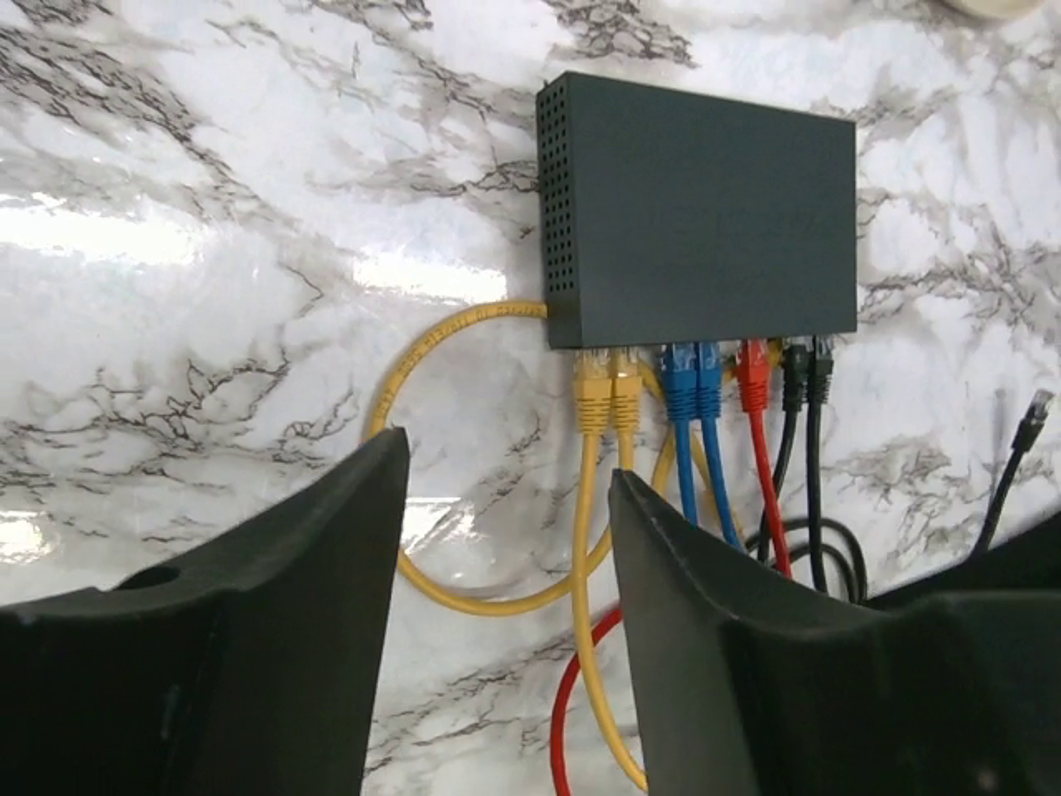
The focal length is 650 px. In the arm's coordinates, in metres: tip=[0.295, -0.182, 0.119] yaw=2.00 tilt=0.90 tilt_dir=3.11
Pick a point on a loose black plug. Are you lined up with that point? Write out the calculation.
Loose black plug: at (1035, 407)
Going straight down, the gripper lands at: (384, 433)
Gap right in the picture: about 0.428 m
Gap up in the picture: about -0.011 m (measured parallel to the ground, though from here the point appears above the landing spot)
Picture right, in the arm's axes = (cos(yaw), sin(yaw)) = (cos(2.00), sin(2.00)) = (-0.416, 0.909)
Picture up, in the arm's axes = (-sin(yaw), cos(yaw)) = (-0.909, -0.416)
Move = gap right * picture right + gap up * picture up = 0.428 * (-0.416, 0.909) + (-0.011) * (-0.909, -0.416) = (-0.168, 0.394) m
Goal = tip + move = (0.295, -0.182) + (-0.168, 0.394) = (0.127, 0.212) m
Length of the move = sqrt((-0.168)^2 + 0.394^2) = 0.428 m
Lined up (within 0.02 m)? 0.428 >= 0.02, so no
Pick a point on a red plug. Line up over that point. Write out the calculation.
Red plug: at (753, 373)
Going straight down, the gripper lands at: (384, 433)
Gap right in the picture: about 0.162 m
Gap up in the picture: about 0.018 m
Picture right, in the arm's axes = (cos(yaw), sin(yaw)) = (cos(2.00), sin(2.00)) = (-0.416, 0.909)
Picture up, in the arm's axes = (-sin(yaw), cos(yaw)) = (-0.909, -0.416)
Move = gap right * picture right + gap up * picture up = 0.162 * (-0.416, 0.909) + 0.018 * (-0.909, -0.416) = (-0.084, 0.140) m
Goal = tip + move = (0.295, -0.182) + (-0.084, 0.140) = (0.211, -0.042) m
Length of the move = sqrt((-0.084)^2 + 0.140^2) = 0.163 m
Lined up before the move (within 0.02 m)? 0.163 >= 0.02, so no
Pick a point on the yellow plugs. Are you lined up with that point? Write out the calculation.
Yellow plugs: at (605, 398)
Going straight down, the gripper lands at: (384, 433)
Gap right in the picture: about 0.081 m
Gap up in the picture: about 0.011 m
Picture right, in the arm's axes = (cos(yaw), sin(yaw)) = (cos(2.00), sin(2.00)) = (-0.416, 0.909)
Picture up, in the arm's axes = (-sin(yaw), cos(yaw)) = (-0.909, -0.416)
Move = gap right * picture right + gap up * picture up = 0.081 * (-0.416, 0.909) + 0.011 * (-0.909, -0.416) = (-0.044, 0.069) m
Goal = tip + move = (0.295, -0.182) + (-0.044, 0.069) = (0.251, -0.113) m
Length of the move = sqrt((-0.044)^2 + 0.069^2) = 0.082 m
Lined up (within 0.02 m)? 0.082 >= 0.02, so no
